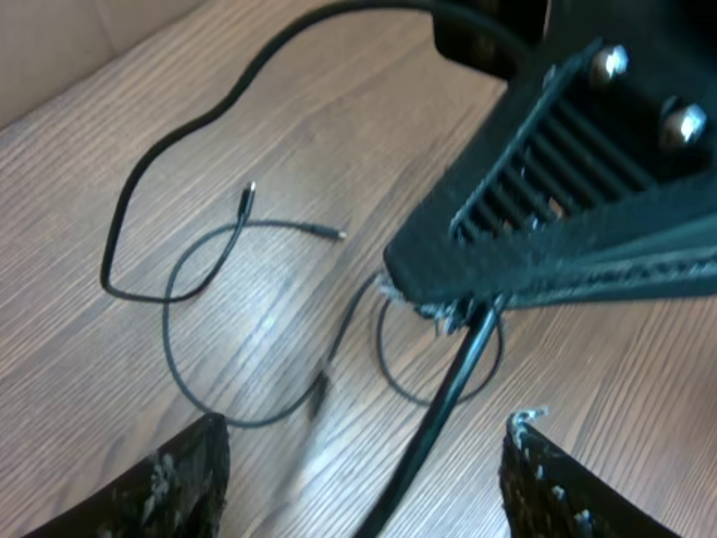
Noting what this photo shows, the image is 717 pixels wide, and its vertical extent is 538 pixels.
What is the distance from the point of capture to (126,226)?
411 mm

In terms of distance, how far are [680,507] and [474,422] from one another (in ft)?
0.730

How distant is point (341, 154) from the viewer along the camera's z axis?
467mm

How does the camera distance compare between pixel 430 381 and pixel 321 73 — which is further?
pixel 321 73

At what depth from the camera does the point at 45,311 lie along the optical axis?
1.255 ft

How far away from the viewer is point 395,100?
1.621 ft

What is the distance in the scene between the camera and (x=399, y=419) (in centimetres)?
41.5

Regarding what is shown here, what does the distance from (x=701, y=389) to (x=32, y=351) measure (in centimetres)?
61.3

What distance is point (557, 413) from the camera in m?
0.445

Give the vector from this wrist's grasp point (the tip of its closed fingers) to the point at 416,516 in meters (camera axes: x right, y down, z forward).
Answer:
(0.046, 0.171, 0.303)

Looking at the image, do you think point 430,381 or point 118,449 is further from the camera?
point 430,381

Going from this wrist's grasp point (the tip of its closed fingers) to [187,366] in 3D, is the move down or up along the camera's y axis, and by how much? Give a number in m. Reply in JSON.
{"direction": "down", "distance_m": 0.045}

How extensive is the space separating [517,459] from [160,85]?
46.5cm

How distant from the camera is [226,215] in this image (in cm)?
43.0

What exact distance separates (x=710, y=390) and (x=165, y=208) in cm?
56.1

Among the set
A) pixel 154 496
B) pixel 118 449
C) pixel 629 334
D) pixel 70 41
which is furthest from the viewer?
pixel 629 334

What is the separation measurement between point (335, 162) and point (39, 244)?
258 mm

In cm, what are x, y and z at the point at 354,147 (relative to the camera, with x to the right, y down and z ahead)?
(-0.3, -11.8, 47.2)

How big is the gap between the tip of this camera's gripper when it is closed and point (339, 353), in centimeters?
32.7

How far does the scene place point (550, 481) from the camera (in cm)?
7.0

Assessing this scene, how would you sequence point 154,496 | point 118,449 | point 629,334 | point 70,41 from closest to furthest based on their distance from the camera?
point 154,496 → point 118,449 → point 70,41 → point 629,334

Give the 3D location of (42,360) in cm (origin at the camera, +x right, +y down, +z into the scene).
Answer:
(-24.1, 7.0, 37.4)

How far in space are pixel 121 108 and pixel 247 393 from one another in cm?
27.5

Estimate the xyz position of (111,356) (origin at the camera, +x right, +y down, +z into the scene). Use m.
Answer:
(-0.193, 0.069, 0.384)

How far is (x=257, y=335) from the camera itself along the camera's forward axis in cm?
41.0

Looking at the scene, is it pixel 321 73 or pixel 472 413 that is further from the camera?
pixel 321 73

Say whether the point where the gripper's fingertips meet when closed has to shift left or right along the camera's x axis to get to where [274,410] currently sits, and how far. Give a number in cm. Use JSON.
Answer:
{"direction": "left", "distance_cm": 7.0}
